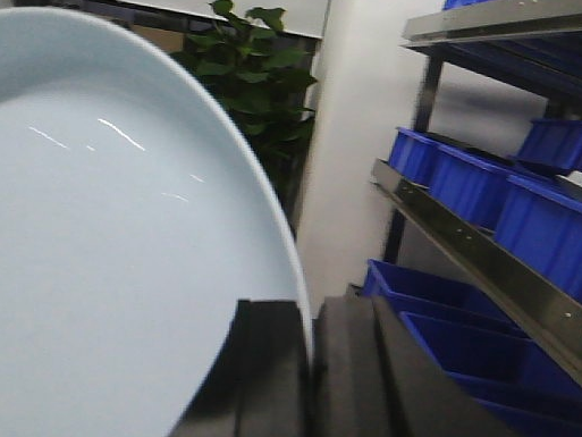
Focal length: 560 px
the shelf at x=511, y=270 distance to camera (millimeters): 1185
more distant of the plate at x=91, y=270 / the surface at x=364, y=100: surface at x=364, y=100
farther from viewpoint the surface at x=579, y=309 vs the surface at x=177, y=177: surface at x=579, y=309
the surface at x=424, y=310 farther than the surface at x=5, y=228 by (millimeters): 1956
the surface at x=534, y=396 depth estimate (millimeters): 1702
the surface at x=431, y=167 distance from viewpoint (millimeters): 1937
